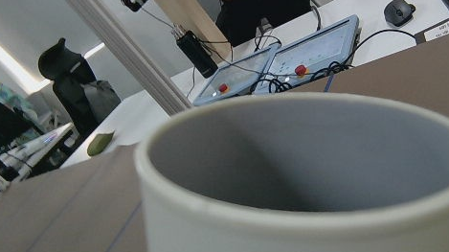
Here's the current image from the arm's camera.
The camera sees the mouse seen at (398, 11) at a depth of 108.8 centimeters.
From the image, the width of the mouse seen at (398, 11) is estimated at 6.3 centimeters.
